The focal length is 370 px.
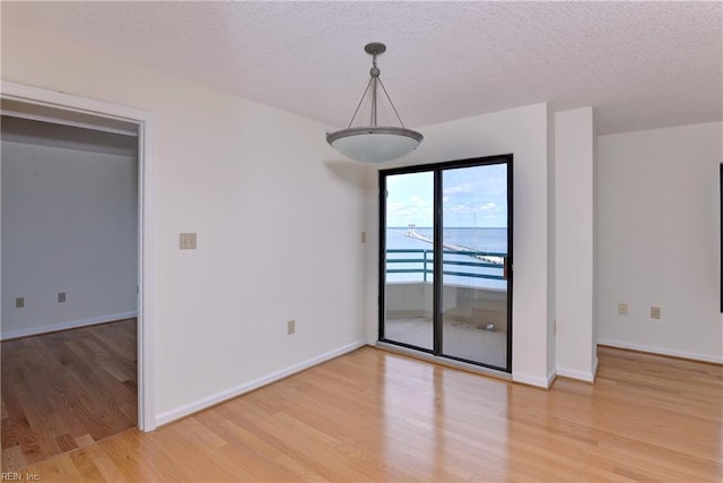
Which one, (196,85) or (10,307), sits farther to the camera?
(10,307)

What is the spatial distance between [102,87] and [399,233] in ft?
9.21

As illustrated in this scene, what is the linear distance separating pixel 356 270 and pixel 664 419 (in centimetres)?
282

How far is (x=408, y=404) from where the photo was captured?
279cm

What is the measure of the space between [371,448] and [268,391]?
1143mm

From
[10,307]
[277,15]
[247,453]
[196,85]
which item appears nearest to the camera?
[277,15]

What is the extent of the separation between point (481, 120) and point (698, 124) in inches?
90.0

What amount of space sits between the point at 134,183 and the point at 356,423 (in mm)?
5008

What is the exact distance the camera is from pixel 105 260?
5.35 m

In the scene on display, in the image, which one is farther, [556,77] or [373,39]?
[556,77]

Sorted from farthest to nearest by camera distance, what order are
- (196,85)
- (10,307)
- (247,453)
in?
1. (10,307)
2. (196,85)
3. (247,453)

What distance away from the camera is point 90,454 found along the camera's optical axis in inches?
85.3

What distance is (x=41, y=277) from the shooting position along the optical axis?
15.7ft

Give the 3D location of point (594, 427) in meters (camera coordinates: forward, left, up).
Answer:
(2.46, -1.56, -1.24)

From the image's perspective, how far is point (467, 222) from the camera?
349 cm

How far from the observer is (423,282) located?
387 centimetres

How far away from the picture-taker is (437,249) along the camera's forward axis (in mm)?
3676

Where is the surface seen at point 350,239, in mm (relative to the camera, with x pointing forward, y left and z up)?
(4023, 117, 25)

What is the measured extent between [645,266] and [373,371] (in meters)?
3.16

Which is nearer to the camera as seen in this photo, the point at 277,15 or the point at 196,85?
the point at 277,15

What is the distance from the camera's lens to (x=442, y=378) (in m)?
3.28

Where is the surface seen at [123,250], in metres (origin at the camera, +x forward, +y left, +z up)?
(5.50, 3.55, -0.14)

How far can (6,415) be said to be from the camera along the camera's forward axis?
8.45 ft
